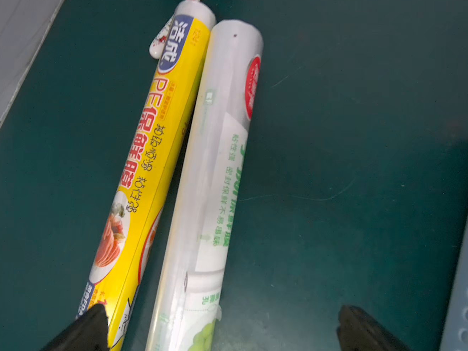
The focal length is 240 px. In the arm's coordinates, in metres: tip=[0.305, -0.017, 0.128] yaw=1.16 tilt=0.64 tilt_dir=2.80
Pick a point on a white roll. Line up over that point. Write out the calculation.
White roll: at (188, 294)
Going straight down, the gripper lands at: (234, 270)
Offset right in the picture: about -0.031 m
Offset up in the picture: about -0.008 m
Picture right, in the arm's axes = (cos(yaw), sin(yaw)) = (cos(1.16), sin(1.16)) = (0.399, 0.917)
Picture up, in the arm's axes = (-sin(yaw), cos(yaw)) = (-0.917, 0.399)
Move = offset right * picture right + offset up * picture up = -0.031 * (0.399, 0.917) + (-0.008) * (-0.917, 0.399) = (-0.005, -0.032) m
Target = tip + move = (0.305, -0.017) + (-0.005, -0.032) = (0.300, -0.049) m
Length of the move = sqrt((-0.005)^2 + (-0.032)^2) = 0.032 m
Lined up to begin with (within 0.02 m)? 0.032 >= 0.02, so no
